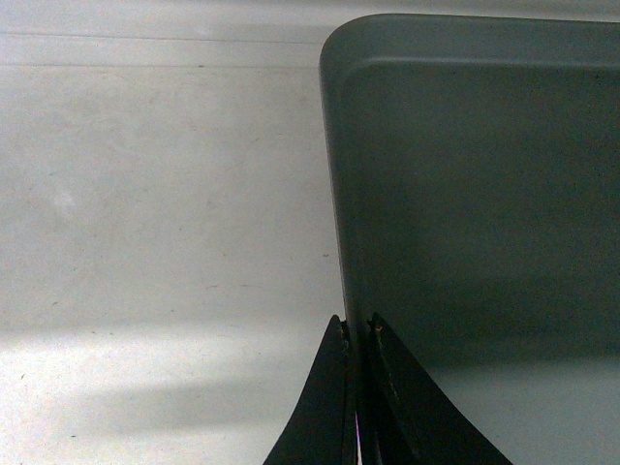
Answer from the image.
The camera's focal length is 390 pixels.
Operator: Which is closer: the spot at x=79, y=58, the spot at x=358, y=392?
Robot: Looks like the spot at x=358, y=392.
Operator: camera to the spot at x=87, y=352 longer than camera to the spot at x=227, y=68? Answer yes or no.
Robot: No
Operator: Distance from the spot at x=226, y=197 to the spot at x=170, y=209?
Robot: roughly 33 millimetres
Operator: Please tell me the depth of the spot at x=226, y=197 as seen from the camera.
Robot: Around 235 millimetres.
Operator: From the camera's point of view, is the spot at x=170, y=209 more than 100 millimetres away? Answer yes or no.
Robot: Yes
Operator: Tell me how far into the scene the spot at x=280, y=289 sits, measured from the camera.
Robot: 205 millimetres or so.
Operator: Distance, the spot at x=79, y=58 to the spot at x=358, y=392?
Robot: About 312 millimetres, straight-line.
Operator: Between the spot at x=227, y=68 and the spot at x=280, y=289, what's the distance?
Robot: Straight line: 187 millimetres.
